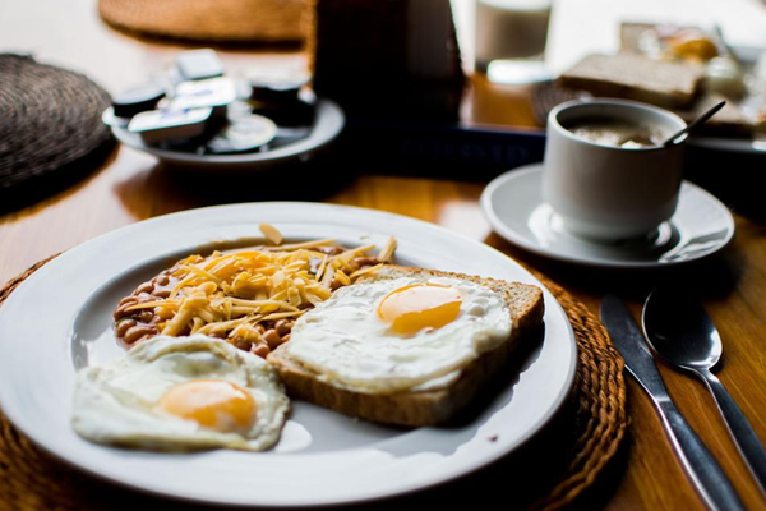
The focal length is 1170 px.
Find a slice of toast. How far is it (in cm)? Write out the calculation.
Location: (429, 397)
Edges: (294, 397), (541, 321)
Size in pixels = √((541 - 294)² + (397 - 321)²) = 258 px
Physical size ≈ 11.7 cm
Distance from the camera = focal length · physical size / size in pixels = 1170 · 11.7 / 258 = 53.1 cm
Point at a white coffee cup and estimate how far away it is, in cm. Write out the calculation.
Location: (610, 173)
Edges: (548, 130), (673, 212)
Size in pixels = √((673 - 548)² + (212 - 130)²) = 149 px
Physical size ≈ 8.6 cm
Distance from the camera = focal length · physical size / size in pixels = 1170 · 8.6 / 149 = 67.5 cm
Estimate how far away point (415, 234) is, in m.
0.66
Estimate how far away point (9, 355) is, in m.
0.53
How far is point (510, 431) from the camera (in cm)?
51.0
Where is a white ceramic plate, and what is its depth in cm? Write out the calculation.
Location: (563, 245)
Edges: (484, 212), (729, 240)
Size in pixels = √((729 - 484)² + (240 - 212)²) = 247 px
Physical size ≈ 14.9 cm
Distance from the camera = focal length · physical size / size in pixels = 1170 · 14.9 / 247 = 70.6 cm
